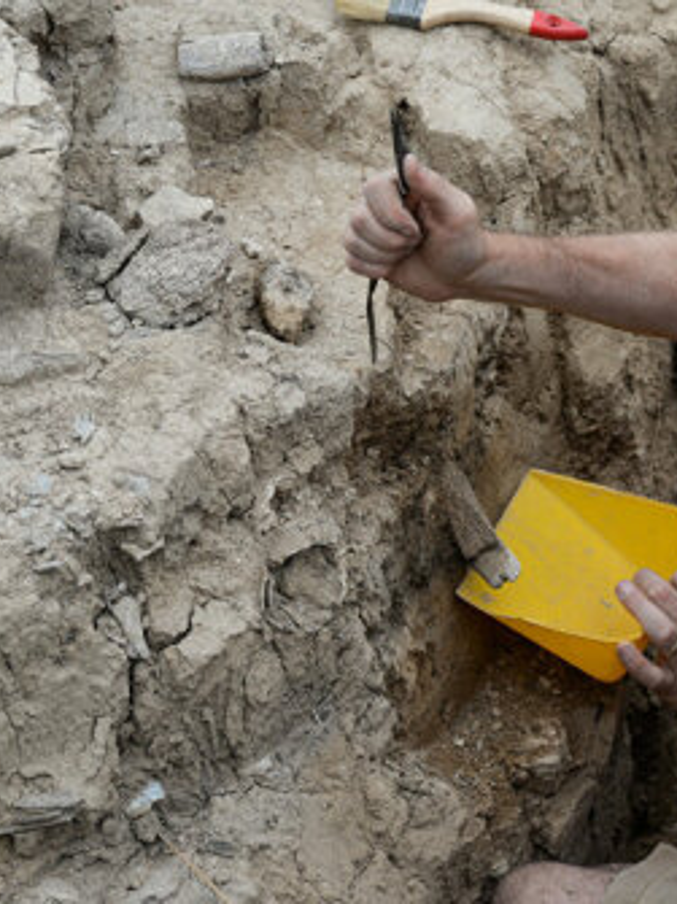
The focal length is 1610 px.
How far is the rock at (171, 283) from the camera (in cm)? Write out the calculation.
Opposite edges: (106, 284), (225, 284)
Actual span: about 16.3 cm
Span in pixels = 225 - 106 = 119 px
Depth = focal length * actual span / span in pixels = 1610 * 16.3 / 119 = 220.5 cm
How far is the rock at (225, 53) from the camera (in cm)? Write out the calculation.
Opposite edges: (176, 62), (271, 52)
Actual span: about 14.5 cm
Span in pixels = sqrt((271 - 176)^2 + (62 - 52)^2) = 96 px
Depth = focal length * actual span / span in pixels = 1610 * 14.5 / 96 = 243.2 cm
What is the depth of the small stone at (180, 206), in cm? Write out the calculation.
Opposite edges: (135, 213), (215, 205)
Actual span: about 11.4 cm
Span in pixels = sqrt((215 - 135)^2 + (213 - 205)^2) = 80 px
Depth = focal length * actual span / span in pixels = 1610 * 11.4 / 80 = 229.4 cm
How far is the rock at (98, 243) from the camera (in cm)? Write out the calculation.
Opposite edges: (91, 205), (91, 281)
Actual span: about 10.6 cm
Span in pixels = 281 - 205 = 76 px
Depth = focal length * actual span / span in pixels = 1610 * 10.6 / 76 = 224.6 cm
